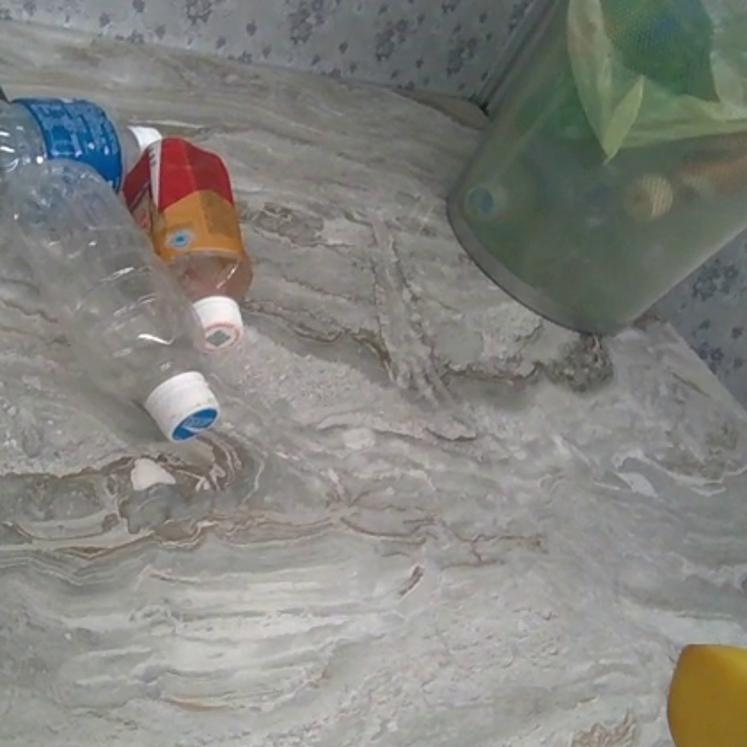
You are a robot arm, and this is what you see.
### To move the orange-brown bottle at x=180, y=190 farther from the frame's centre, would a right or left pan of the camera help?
Right

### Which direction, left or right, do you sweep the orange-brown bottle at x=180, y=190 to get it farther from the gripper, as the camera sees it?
Left

